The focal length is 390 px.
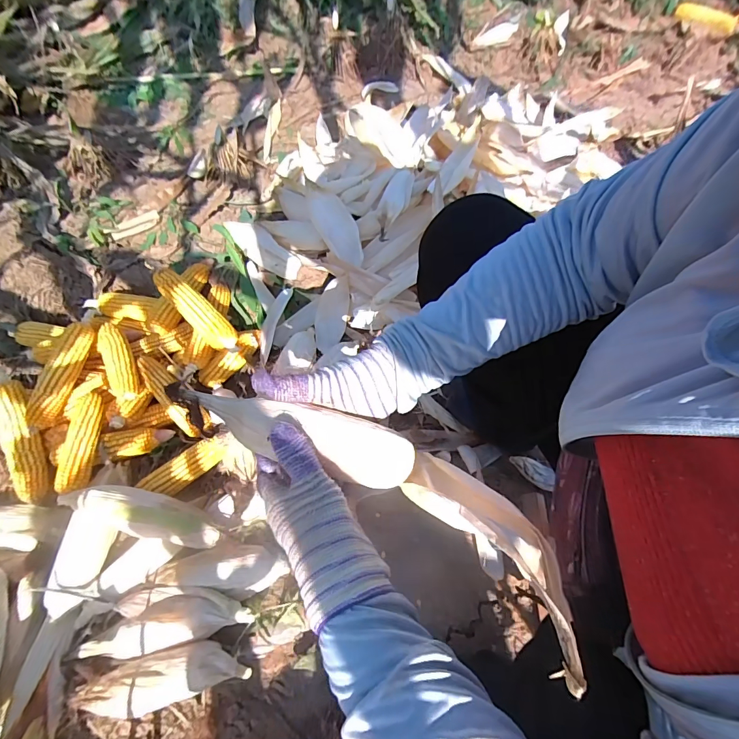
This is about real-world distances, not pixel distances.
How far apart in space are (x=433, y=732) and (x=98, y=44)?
6.118 feet

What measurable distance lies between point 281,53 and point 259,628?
1510mm

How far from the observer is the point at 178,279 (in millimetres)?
700

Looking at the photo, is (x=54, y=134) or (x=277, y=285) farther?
(x=54, y=134)

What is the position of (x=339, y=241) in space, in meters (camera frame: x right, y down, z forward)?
(-0.057, -0.246, 0.745)

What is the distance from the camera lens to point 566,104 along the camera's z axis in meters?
1.054

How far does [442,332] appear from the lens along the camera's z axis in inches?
12.88

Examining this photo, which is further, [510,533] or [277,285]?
[277,285]

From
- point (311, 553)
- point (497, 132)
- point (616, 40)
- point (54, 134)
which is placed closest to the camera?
point (311, 553)

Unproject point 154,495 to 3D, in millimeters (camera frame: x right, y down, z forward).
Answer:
(-333, 195, 599)

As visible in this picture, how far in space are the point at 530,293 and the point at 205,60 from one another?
1.431m

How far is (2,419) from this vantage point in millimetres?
648

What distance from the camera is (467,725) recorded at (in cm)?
19.3

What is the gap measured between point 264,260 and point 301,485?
2.003 feet

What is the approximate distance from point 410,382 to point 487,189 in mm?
565

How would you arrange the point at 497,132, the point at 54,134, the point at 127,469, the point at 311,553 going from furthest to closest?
1. the point at 54,134
2. the point at 497,132
3. the point at 127,469
4. the point at 311,553

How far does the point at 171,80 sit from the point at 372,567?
153.3 centimetres

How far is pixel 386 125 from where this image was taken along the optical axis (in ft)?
2.512

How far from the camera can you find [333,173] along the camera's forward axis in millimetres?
879

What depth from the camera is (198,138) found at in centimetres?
108.5

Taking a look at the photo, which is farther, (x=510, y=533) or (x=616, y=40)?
(x=616, y=40)

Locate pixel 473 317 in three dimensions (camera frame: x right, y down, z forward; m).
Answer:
(0.088, -0.044, 0.326)

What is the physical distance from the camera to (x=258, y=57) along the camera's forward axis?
3.964ft
